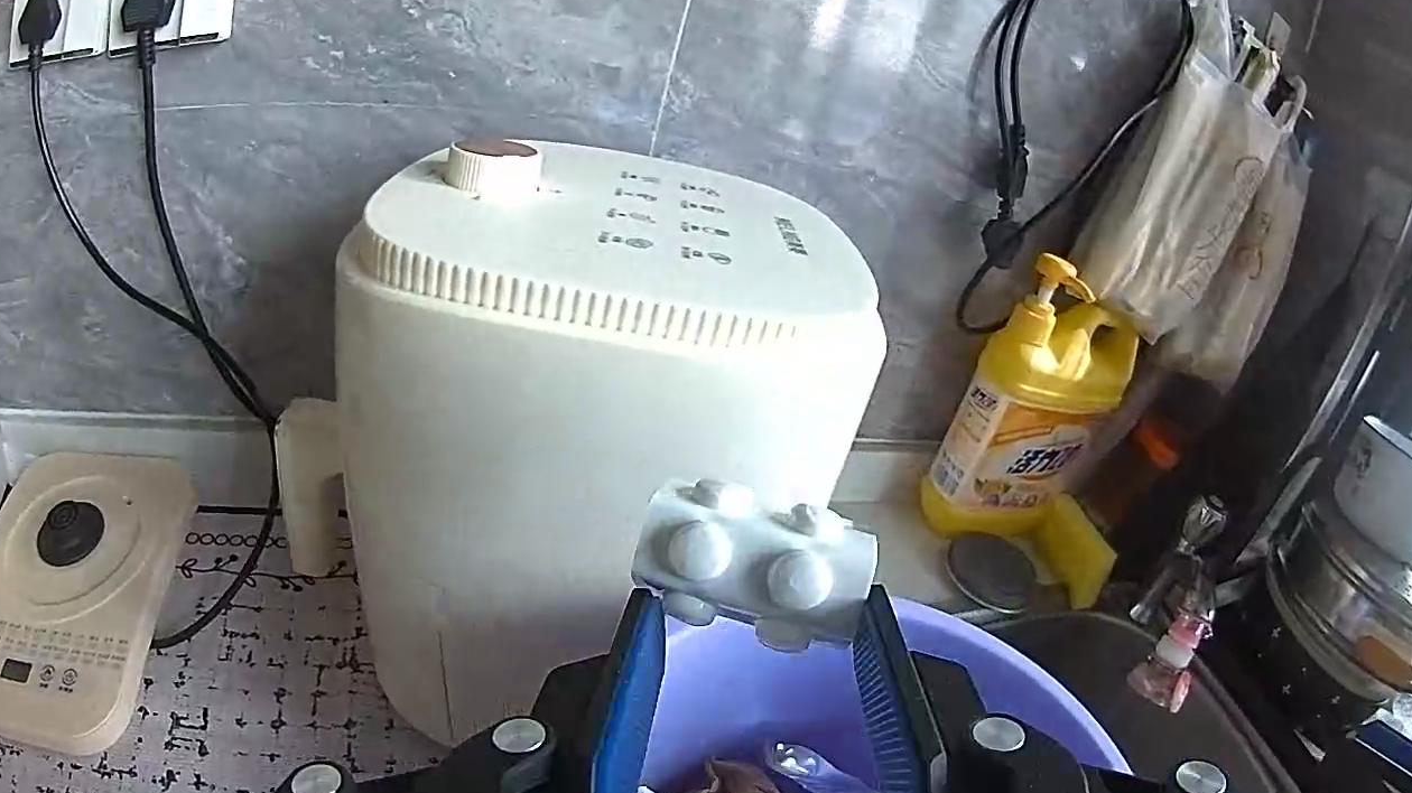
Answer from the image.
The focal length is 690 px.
Jaw opening for the white block? [inches] Answer: Around 0.8 in across.
what depth is the white block at
[inches] Answer: That's 4.4 in.
